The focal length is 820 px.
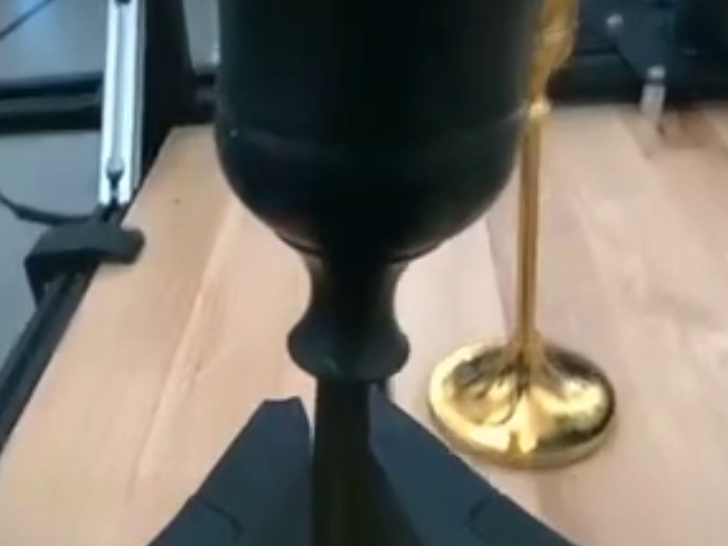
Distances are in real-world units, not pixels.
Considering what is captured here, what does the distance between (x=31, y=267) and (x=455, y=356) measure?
22.5cm

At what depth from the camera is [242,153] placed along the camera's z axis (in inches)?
3.11

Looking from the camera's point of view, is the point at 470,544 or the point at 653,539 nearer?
the point at 470,544

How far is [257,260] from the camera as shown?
404 mm

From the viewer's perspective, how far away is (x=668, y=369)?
32.9 centimetres

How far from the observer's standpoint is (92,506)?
0.900ft

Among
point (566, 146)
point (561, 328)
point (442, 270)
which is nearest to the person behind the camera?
point (561, 328)

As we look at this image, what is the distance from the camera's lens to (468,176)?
0.079 metres

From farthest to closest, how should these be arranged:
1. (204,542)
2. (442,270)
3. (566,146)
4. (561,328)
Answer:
(566,146)
(442,270)
(561,328)
(204,542)

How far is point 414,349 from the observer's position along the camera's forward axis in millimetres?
343

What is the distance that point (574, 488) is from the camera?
280 mm

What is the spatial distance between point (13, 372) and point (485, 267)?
0.218m

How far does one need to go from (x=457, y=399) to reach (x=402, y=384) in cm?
2.6

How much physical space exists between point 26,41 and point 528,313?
3692mm

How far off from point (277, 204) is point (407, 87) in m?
0.017

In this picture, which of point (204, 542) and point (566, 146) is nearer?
point (204, 542)

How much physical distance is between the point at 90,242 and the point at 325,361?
1.149 feet

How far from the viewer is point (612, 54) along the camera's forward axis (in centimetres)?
56.5

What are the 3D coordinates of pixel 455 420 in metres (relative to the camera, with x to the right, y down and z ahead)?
(0.031, 0.053, 0.300)

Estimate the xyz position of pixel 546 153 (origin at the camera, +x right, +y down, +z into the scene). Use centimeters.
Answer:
(10.1, -6.8, 48.8)

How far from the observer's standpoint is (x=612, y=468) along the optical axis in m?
0.288

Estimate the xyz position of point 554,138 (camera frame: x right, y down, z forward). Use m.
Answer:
(0.109, -0.079, 0.503)
